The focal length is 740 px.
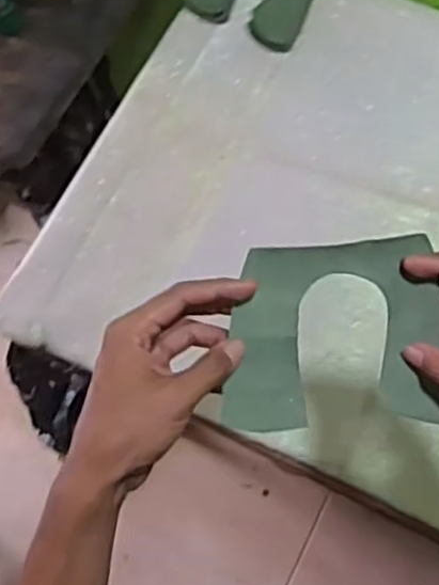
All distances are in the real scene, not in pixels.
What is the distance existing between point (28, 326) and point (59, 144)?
0.600 m

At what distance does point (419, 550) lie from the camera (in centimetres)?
141.5

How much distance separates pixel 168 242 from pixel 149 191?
7.4cm

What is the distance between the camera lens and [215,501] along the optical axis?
1.514 metres

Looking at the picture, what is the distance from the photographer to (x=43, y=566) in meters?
0.416

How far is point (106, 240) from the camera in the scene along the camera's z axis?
90.1 cm

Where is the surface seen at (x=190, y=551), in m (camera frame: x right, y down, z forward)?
(-0.055, 0.518, 1.496)

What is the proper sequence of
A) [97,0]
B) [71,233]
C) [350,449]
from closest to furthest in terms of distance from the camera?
[350,449] < [71,233] < [97,0]

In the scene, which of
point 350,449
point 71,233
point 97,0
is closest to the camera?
point 350,449

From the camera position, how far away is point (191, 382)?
0.439 m

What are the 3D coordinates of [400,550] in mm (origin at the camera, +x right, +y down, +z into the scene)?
(356, 507, 1428)

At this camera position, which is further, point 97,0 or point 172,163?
point 97,0

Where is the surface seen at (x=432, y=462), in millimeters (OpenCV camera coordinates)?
(225, 180, 762)

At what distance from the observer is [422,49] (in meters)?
0.930

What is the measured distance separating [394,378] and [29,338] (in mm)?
520

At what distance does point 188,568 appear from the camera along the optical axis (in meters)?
1.484

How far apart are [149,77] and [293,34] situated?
19.6 centimetres

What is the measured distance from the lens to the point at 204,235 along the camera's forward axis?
0.883 m

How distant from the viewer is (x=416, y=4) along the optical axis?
3.139ft

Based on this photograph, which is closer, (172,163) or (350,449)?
(350,449)

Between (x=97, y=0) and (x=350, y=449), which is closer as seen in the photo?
(x=350, y=449)

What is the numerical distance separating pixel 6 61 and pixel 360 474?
70.4 cm

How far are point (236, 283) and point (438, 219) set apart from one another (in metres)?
0.463
